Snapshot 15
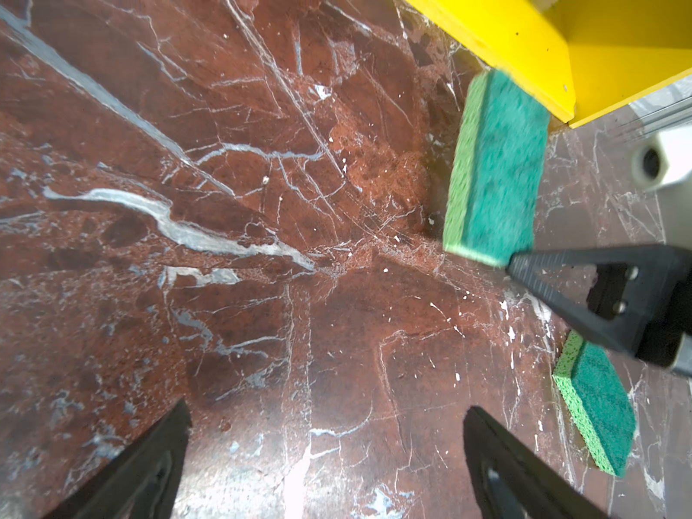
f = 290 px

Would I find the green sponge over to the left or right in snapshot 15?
right
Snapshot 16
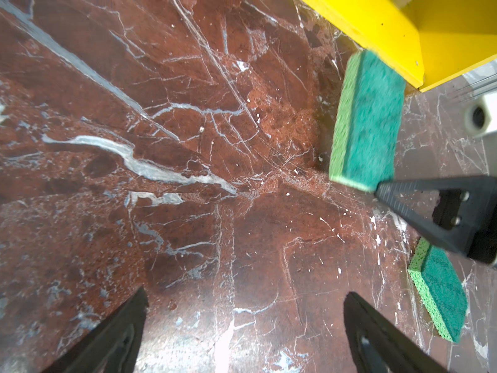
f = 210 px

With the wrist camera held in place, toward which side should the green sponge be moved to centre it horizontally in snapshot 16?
left
